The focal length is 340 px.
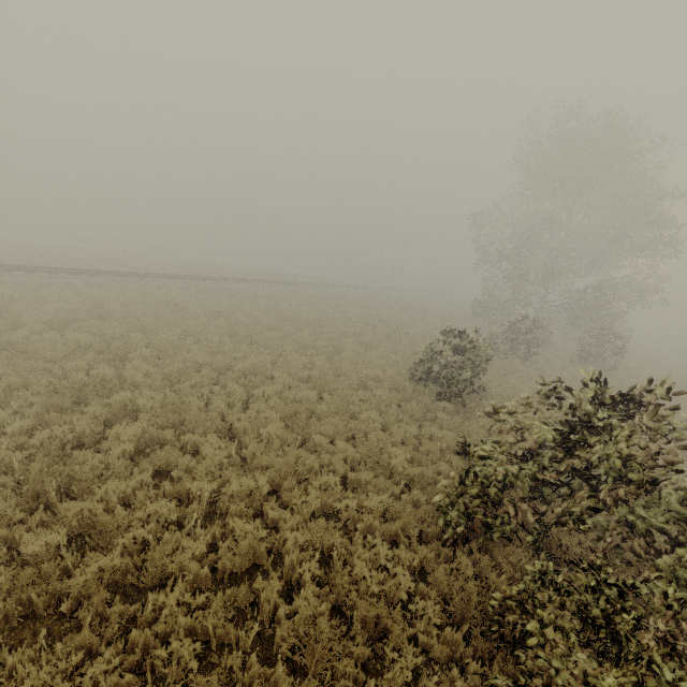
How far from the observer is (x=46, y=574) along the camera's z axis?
15.0ft

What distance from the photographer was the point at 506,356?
2094cm

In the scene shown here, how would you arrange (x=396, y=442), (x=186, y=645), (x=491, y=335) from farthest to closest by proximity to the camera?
(x=491, y=335)
(x=396, y=442)
(x=186, y=645)

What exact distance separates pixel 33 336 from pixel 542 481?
15.7m

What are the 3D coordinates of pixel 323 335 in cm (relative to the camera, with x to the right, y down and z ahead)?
(-108, -44, 1869)

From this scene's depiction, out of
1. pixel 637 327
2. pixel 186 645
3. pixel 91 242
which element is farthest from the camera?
pixel 637 327

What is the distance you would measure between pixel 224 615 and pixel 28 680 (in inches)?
70.9

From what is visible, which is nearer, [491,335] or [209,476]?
[209,476]

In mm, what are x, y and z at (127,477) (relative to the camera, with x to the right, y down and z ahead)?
(-4120, 2546, 6543)

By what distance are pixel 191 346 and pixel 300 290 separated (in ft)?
80.5

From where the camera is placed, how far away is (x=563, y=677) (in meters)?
3.02

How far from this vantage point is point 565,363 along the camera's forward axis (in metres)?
22.0

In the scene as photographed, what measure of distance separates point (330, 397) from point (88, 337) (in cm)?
951

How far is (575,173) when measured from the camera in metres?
25.2

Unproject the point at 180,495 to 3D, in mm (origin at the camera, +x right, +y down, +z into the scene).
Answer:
(-3024, 2824, 6387)

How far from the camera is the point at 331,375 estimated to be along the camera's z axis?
12.4 m

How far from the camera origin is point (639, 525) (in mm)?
4426

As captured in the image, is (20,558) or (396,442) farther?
(396,442)

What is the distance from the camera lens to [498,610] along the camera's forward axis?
4.44 m

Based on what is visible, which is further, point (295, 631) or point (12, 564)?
point (12, 564)

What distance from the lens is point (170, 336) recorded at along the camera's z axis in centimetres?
1468

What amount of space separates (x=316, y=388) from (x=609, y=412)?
8224mm
